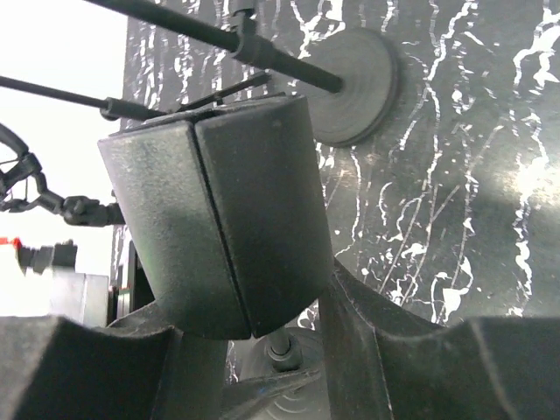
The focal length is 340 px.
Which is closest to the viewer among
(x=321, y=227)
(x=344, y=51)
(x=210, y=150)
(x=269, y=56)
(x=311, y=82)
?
(x=210, y=150)

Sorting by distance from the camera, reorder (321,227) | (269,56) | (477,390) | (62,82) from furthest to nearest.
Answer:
1. (62,82)
2. (269,56)
3. (321,227)
4. (477,390)

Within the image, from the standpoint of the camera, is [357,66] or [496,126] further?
[357,66]

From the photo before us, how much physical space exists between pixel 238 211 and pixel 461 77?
0.280 metres

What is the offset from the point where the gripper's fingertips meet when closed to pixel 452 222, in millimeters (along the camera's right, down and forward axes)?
(143, -12, 131)

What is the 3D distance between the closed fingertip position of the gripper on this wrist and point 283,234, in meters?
0.073

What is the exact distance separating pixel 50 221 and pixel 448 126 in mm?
740

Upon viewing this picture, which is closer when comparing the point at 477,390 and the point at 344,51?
the point at 477,390

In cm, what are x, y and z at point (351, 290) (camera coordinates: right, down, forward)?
(2.0, 2.2, 9.9)

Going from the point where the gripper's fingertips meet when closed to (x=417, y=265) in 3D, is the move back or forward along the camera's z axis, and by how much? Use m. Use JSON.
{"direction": "forward", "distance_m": 0.149}

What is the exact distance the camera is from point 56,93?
311 millimetres

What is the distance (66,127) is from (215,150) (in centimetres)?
77.3

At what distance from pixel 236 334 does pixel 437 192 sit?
0.258m

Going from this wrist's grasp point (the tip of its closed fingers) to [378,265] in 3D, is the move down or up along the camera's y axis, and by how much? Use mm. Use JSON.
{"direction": "down", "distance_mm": 29}

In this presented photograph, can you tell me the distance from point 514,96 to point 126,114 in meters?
0.352

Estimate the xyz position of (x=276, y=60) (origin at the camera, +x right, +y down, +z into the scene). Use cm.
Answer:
(-0.3, -11.7, 26.2)

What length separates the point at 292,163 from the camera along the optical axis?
2.99 inches

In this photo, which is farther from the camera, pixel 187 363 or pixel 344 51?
pixel 344 51

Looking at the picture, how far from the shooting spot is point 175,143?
0.065 m

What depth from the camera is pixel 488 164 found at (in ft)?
0.861

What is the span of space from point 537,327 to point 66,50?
0.853m

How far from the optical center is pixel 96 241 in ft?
2.496

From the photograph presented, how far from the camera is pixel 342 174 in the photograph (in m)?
0.351

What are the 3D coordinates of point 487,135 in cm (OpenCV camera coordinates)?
(16.1, -6.1, 26.3)

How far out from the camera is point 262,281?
0.076 m

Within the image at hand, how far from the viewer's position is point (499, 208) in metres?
0.257

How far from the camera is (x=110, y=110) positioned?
0.345 m
